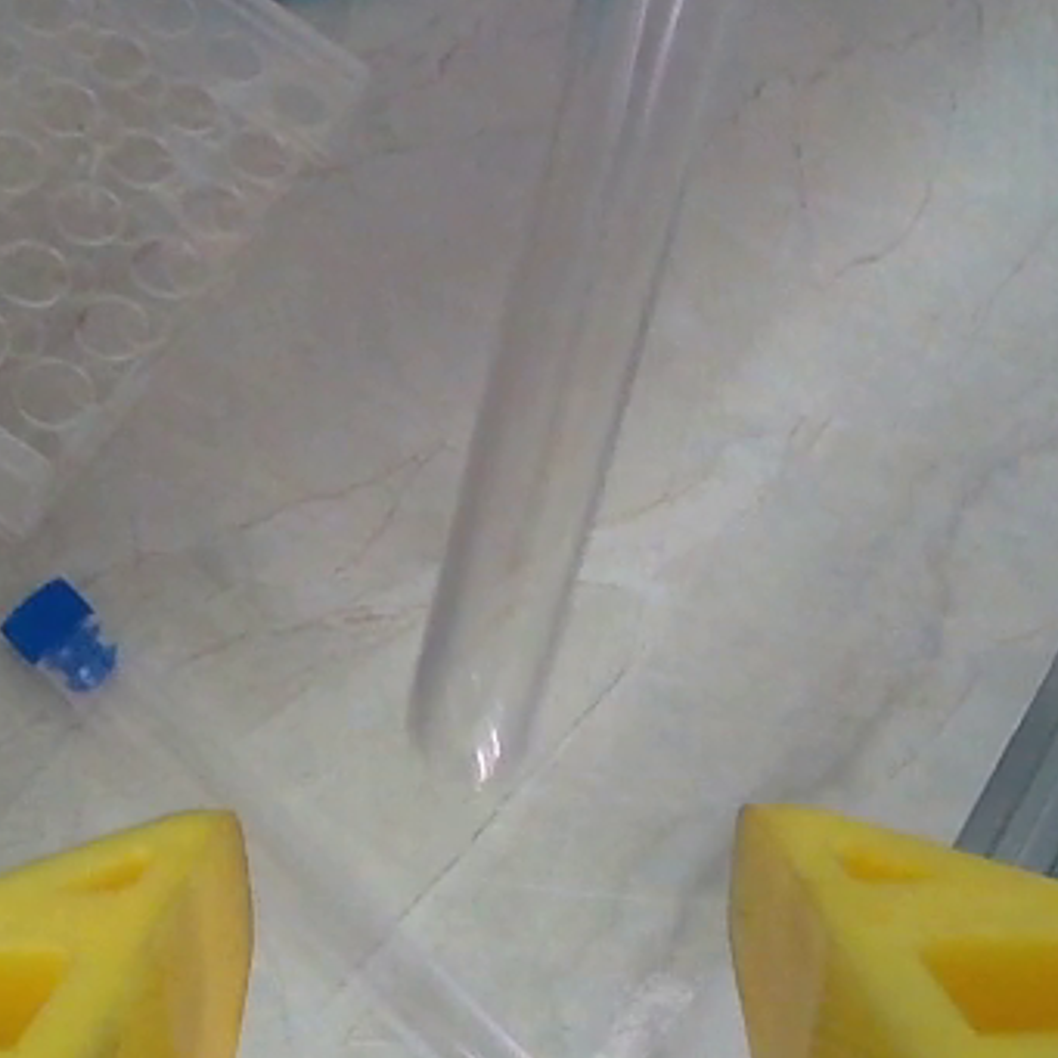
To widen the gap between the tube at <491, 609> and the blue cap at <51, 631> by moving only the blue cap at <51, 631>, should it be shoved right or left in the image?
left

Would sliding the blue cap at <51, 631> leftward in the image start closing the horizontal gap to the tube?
no

